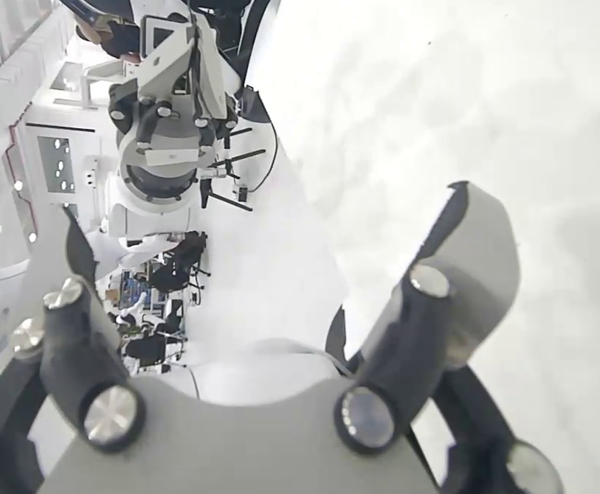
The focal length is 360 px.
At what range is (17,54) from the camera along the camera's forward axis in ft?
13.301

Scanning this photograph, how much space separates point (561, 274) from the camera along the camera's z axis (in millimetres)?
171

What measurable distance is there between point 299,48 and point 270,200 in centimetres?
208.0

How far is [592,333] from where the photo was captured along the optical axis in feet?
0.537

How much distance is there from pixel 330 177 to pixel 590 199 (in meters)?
0.207

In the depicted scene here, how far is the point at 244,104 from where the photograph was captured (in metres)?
1.746

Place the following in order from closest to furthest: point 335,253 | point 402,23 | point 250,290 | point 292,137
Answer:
point 402,23 < point 335,253 < point 292,137 < point 250,290

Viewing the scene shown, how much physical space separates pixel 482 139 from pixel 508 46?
0.161 feet

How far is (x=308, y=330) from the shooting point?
2022 mm

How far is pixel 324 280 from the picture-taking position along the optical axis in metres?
1.843

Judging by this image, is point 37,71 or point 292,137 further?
point 37,71

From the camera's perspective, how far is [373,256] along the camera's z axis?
282 millimetres

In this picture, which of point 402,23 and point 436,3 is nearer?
point 436,3

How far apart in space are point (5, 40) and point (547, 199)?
6.817 meters

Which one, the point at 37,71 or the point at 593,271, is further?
the point at 37,71

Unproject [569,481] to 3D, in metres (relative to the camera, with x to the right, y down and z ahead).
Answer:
(0.111, 0.095, 0.177)

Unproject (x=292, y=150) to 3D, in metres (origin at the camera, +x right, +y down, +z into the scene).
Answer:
(-0.008, -0.125, 0.411)

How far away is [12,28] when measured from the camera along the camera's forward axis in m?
4.093

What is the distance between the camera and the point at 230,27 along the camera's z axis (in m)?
1.655

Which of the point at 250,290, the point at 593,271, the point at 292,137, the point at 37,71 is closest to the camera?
the point at 593,271

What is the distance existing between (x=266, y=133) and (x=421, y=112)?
2375 mm

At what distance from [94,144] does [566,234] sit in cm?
614.3

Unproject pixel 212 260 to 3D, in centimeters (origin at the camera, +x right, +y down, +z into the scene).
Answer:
(-109.9, 13.4, 419.5)
